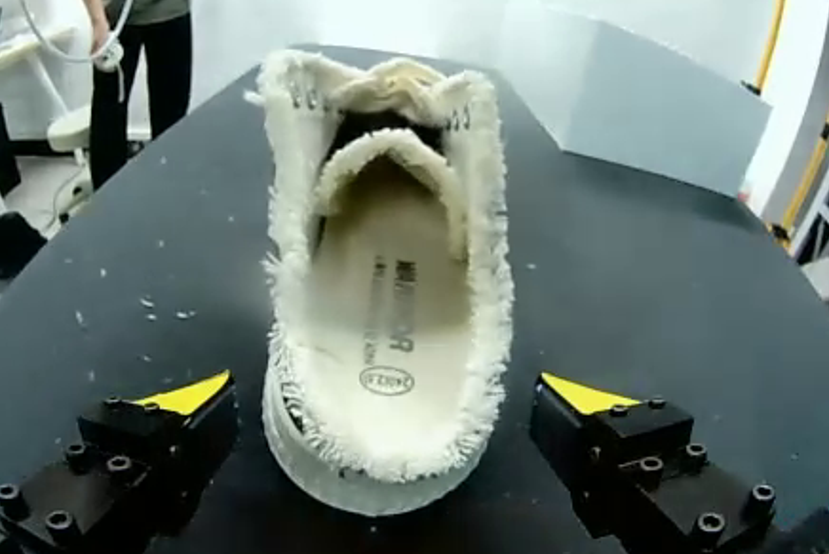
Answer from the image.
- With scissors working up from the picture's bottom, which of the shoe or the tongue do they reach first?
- The shoe
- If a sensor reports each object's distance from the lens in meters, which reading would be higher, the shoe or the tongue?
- The tongue
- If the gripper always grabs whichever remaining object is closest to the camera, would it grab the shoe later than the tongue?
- No
